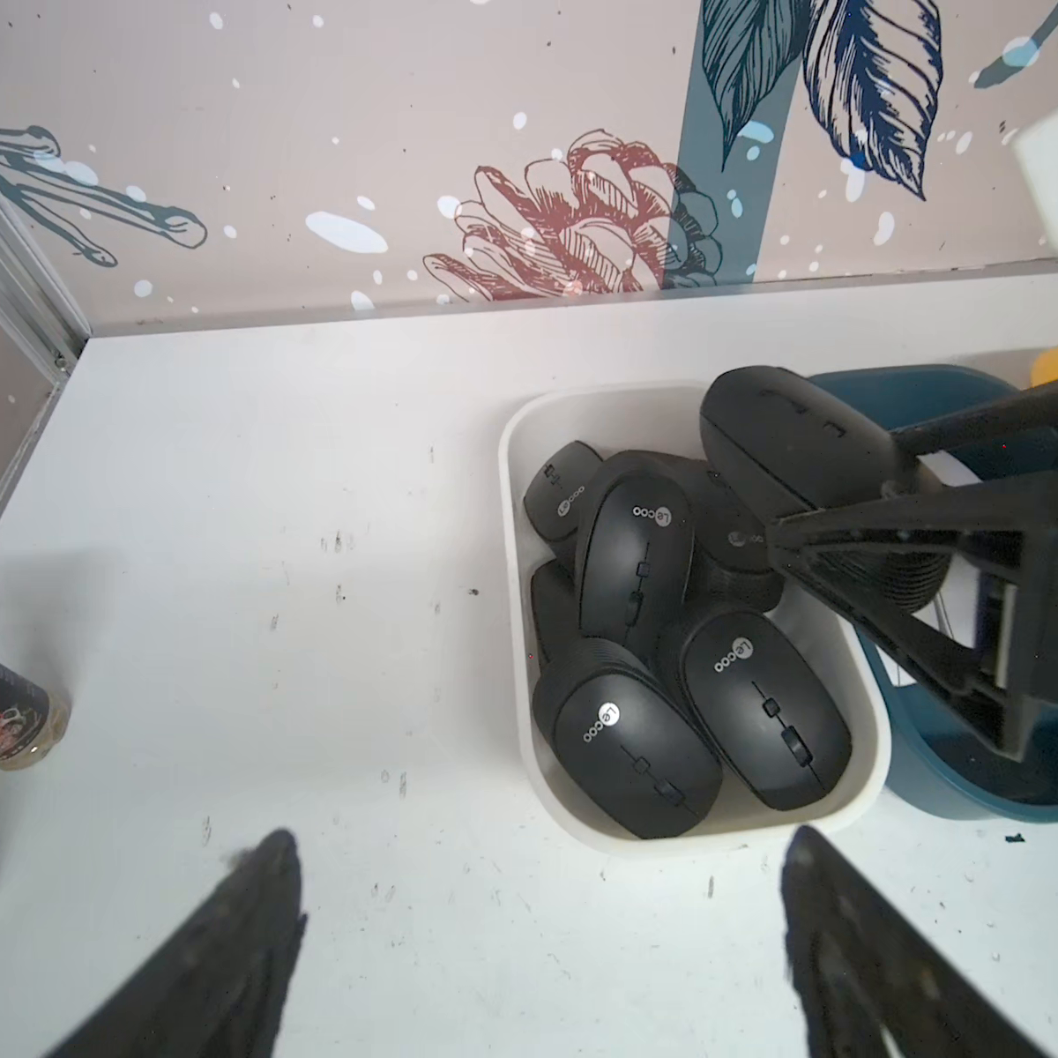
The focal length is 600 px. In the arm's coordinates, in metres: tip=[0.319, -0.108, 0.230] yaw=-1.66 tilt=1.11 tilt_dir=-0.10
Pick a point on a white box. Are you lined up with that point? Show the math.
White box: at (512, 549)
Spot straight below the gripper: (536, 943)
Error right in the image ≈ -0.011 m
Error up in the image ≈ 0.156 m
Image right, in the arm's axes = (cos(yaw), sin(yaw)) = (cos(-1.66), sin(-1.66)) = (-0.089, -0.996)
Image up, in the arm's axes = (-sin(yaw), cos(yaw)) = (0.996, -0.089)
Move = error right * image right + error up * image up = -0.011 * (-0.089, -0.996) + 0.156 * (0.996, -0.089) = (0.156, -0.003) m
Goal = tip + move = (0.319, -0.108) + (0.156, -0.003) = (0.475, -0.111) m
Distance to move = sqrt(0.156^2 + (-0.003)^2) = 0.156 m
Lined up (within 0.02 m)? 0.156 >= 0.02, so no
